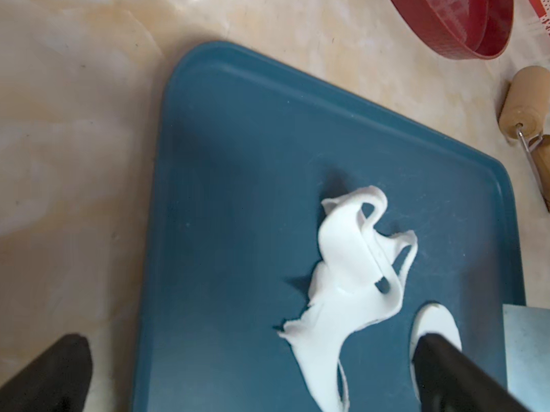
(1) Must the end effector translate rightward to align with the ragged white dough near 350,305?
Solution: yes
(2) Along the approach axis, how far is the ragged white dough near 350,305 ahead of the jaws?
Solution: approximately 7.3 cm
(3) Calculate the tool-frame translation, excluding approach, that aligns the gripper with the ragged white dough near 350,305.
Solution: right 5.6 cm; down 6.5 cm
